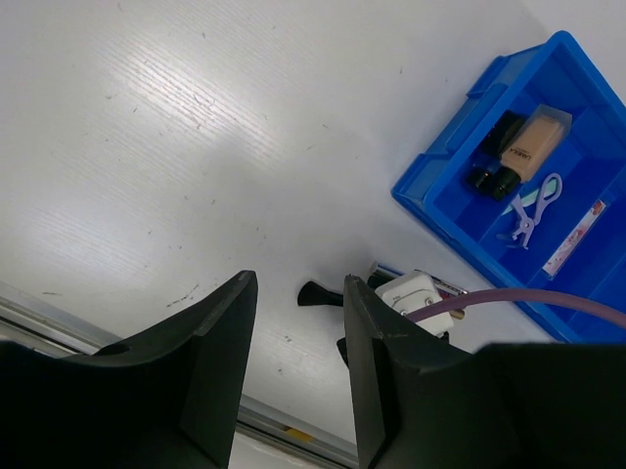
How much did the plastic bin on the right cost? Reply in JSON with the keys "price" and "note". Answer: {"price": null, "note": "The price can't be told from the photo."}
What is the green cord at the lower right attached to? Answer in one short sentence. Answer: The cord is purple, not green, and it leads to a white object.
Along the viewing direction, how far away is the surface at [597, 103]? Answer in a sentence. Answer: The camera sees the surface at [597, 103] at a depth of 14.4in.
Would the surface at [366, 24] be farther from the viewpoint than the surface at [219, 393]? Return a boolean. Answer: true
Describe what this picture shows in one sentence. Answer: A black two-fingered gripper is over a scuffed white surface, near a white object with a purple cord and a blue bin holding a bottle of beige liquid and other small items.
How far away does the point at [530, 145] sit from the point where this was shot? Answer in a sentence. Answer: Looking through the camera, the point at [530, 145] is about 14.2in away.
